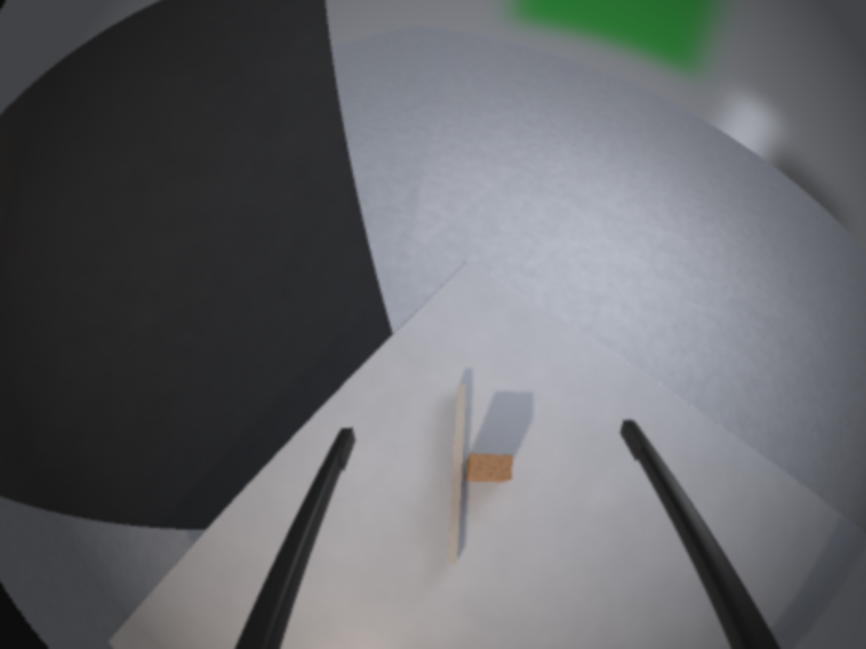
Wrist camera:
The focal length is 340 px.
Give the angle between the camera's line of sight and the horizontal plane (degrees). About 61 deg
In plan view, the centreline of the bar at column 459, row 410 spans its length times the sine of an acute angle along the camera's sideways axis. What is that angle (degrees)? About 9 deg
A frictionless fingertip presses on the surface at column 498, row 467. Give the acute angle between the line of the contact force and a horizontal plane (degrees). About 90 deg
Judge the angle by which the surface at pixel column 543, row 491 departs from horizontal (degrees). About 0 deg
